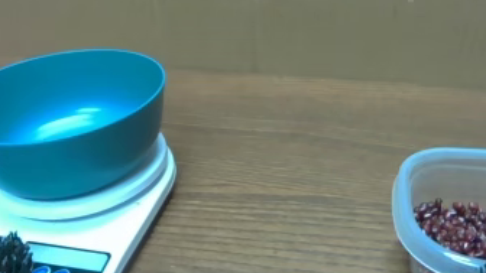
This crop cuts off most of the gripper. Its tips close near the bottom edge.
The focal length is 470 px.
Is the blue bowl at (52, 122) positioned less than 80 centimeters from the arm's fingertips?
yep
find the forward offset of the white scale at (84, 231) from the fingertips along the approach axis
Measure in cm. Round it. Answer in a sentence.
The white scale at (84, 231) is 19 centimeters ahead.
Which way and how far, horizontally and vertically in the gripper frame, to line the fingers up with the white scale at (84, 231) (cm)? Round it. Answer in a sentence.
The gripper should go 13 centimeters to the left and 16 centimeters down.
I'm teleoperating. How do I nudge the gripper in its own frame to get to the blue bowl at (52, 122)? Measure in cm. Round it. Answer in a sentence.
Measured from the fingertips in the tool frame, the blue bowl at (52, 122) lies 20 centimeters to the left, 14 centimeters down and 32 centimeters forward.
